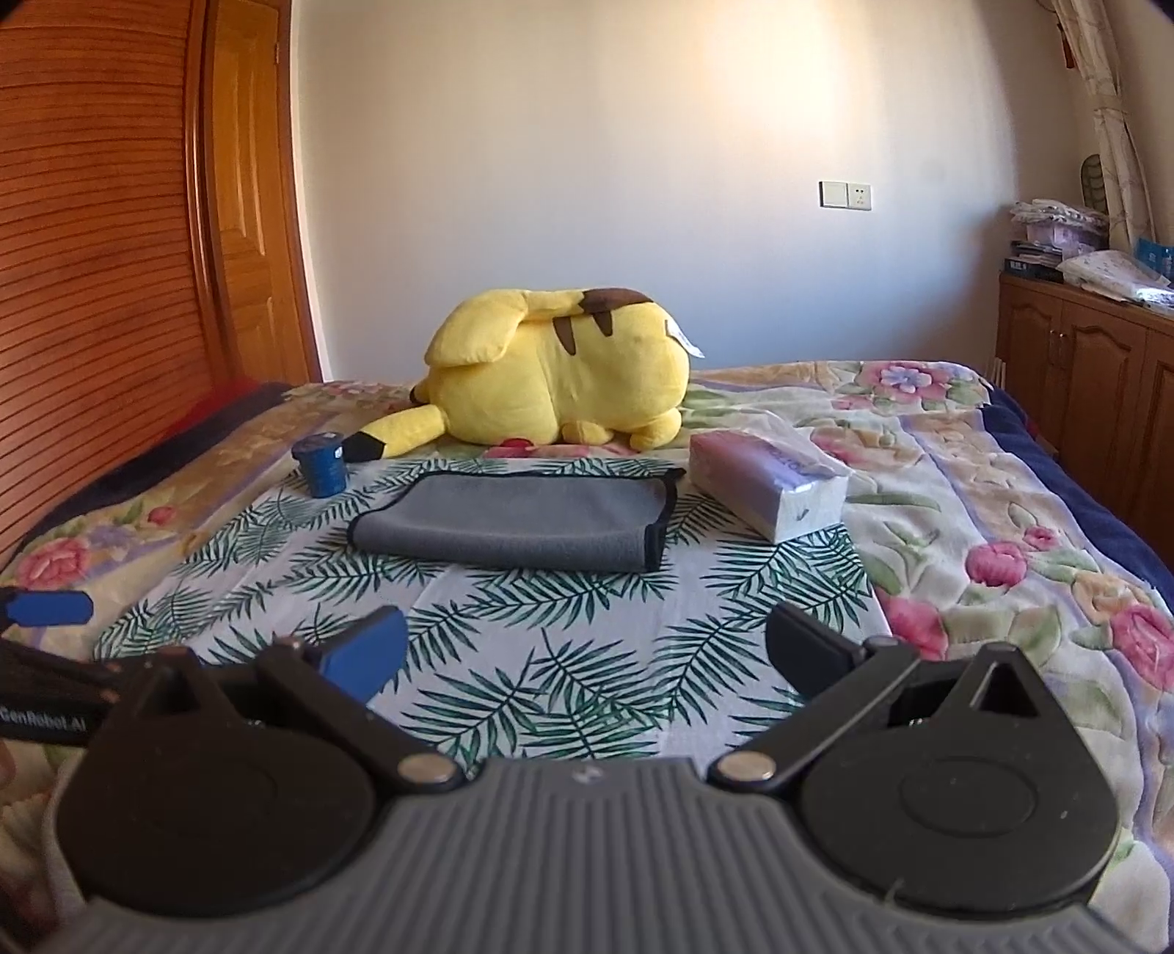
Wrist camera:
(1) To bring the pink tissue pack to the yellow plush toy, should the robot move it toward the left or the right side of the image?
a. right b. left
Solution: b.
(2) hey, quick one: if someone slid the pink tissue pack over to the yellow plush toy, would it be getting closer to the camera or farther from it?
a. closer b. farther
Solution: b.
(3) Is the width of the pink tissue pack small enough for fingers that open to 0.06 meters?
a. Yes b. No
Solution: b.
